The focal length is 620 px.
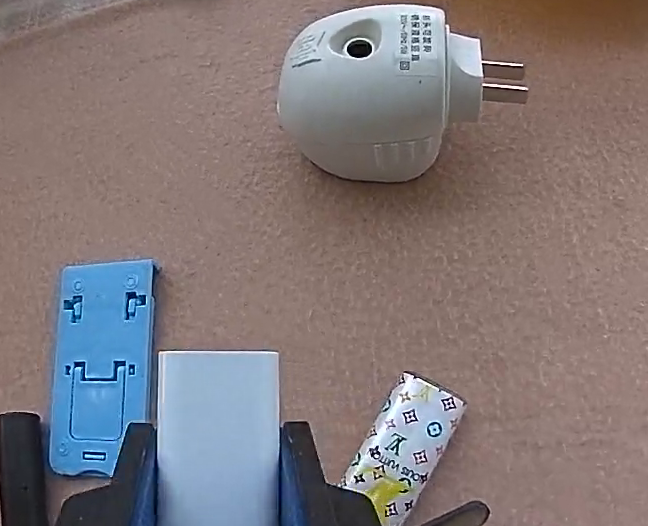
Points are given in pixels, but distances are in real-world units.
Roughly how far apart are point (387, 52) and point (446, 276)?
0.074 meters

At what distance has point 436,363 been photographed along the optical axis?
192mm

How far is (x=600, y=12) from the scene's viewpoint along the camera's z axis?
0.792 feet

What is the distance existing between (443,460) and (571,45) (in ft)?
0.571

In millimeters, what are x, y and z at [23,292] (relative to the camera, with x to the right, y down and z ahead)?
(-116, 11, 221)

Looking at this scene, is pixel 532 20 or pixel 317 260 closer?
pixel 317 260

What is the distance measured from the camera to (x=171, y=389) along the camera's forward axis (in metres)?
0.108

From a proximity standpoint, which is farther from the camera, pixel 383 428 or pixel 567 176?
pixel 567 176

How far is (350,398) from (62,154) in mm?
159

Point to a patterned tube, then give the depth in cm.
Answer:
[409, 453], 17.2 cm

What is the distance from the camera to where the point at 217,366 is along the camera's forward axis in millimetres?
112

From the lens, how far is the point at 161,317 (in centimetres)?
20.9

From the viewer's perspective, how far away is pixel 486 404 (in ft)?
0.608

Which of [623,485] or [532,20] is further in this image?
[532,20]

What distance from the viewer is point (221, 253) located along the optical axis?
0.217 meters

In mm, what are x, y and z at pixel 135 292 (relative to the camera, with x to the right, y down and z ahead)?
(-65, 10, 206)

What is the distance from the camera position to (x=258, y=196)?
22.4 centimetres

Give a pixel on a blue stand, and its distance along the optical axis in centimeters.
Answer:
(104, 358), 20.0 centimeters

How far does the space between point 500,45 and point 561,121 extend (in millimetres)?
43

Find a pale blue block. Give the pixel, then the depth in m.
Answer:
[219,468], 0.105 m
